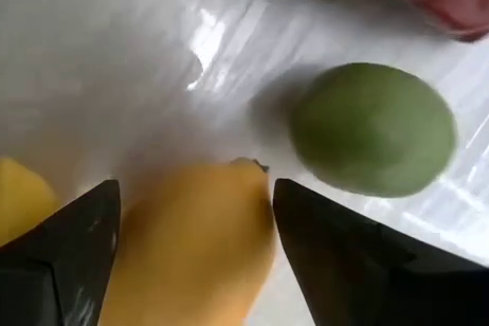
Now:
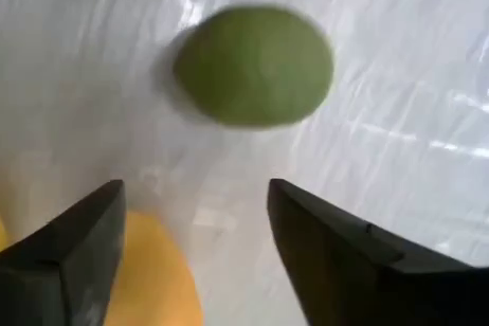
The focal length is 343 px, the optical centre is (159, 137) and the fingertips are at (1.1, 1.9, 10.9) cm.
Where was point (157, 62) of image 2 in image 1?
[260, 95]
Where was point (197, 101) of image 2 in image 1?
[298, 146]
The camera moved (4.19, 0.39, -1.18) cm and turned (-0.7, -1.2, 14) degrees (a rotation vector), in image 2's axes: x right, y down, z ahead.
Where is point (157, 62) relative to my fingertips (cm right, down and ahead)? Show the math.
Match in image 1: (260, 95)
Lens distortion: small
Without the rotation = (260, 95) rotated by (0.7, 1.2, -14) degrees = (254, 66)
Disparity in x = 254 - 157 = 97 px
Pixels from centre = 254 - 159 = 95 px
Depth = (focal length × move right - pixels from centre × move ahead) / disparity = (343 × 4.19 - 95 × (-1.18)) / 97 = (1437.17 - (-112.1)) / 97 = 1549.27 / 97 = 16.0 cm
Right of the camera = (x - centre x) × depth / focal length = (157 - 159) × 16.0 / 343 = -0.1 cm
Down from the camera = (y - centre y) × depth / focal length = (62 - 137) × 16.0 / 343 = -3.5 cm
From the fingertips = (right, down, depth) - fingertips = (-0.1, -3.5, 16.0) - (1.1, 1.9, 10.9) = (-1.2, -5.4, 5.1) cm
If I closed now, would that point be between the fingertips? no
